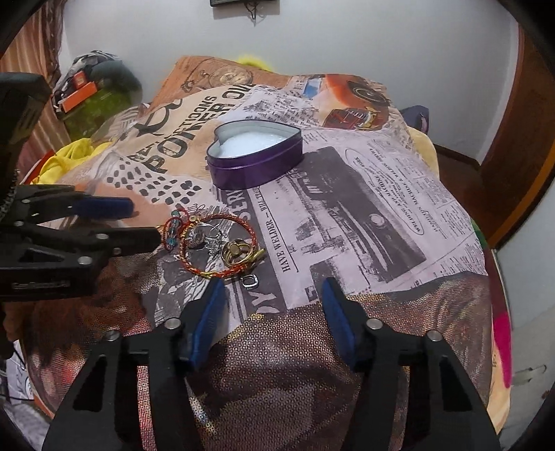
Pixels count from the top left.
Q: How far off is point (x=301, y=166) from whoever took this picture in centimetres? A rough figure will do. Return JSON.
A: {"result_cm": 22}
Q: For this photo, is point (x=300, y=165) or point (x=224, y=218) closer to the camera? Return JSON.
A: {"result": "point (x=224, y=218)"}
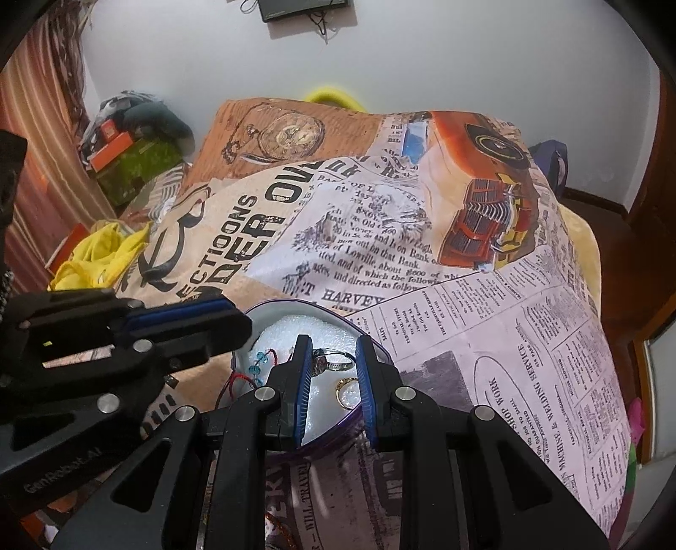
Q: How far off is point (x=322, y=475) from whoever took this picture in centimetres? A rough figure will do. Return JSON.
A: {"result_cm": 11}
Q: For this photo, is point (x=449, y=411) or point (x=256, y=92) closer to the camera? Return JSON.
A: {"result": "point (x=449, y=411)"}
